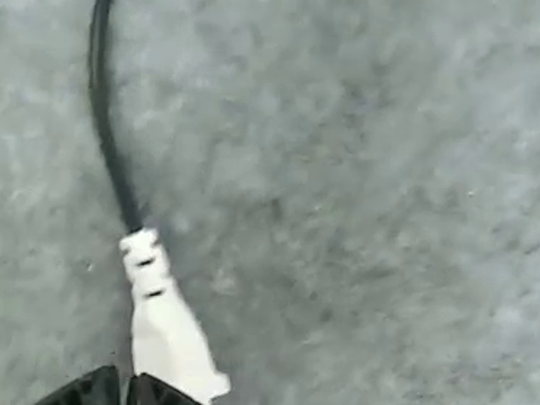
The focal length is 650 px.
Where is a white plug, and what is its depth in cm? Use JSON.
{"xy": [169, 341], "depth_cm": 14.8}
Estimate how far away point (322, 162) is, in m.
0.161
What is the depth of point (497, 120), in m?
0.170
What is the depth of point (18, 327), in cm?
14.9
